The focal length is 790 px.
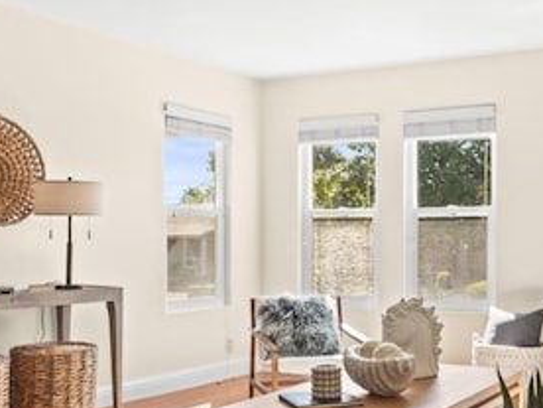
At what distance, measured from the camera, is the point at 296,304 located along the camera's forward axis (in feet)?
16.5

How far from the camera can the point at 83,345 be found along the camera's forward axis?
14.6ft

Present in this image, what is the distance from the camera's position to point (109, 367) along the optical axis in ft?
17.0

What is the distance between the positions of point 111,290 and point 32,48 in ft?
4.82

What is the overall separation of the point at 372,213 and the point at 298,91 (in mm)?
1167

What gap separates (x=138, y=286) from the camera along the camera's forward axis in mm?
5477

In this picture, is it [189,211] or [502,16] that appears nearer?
[502,16]

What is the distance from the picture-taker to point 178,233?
588cm

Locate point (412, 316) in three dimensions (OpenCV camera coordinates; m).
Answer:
(0.62, 0.49, 3.41)

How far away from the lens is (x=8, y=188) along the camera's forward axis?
4.62 meters

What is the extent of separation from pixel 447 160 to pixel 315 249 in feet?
4.22

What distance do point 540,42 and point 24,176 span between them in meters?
3.27

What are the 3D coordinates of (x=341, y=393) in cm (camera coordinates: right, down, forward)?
(27, 72, 299)

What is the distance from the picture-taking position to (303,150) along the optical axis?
6.42 m

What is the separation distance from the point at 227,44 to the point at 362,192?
61.0 inches

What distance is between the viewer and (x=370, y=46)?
17.6ft

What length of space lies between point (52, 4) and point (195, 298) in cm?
230

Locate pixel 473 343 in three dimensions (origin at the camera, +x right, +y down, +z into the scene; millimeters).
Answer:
(1382, 958, 5278)

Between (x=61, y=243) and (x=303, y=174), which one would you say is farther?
(x=303, y=174)

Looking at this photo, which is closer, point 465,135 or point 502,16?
point 502,16

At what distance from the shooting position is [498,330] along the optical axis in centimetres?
500
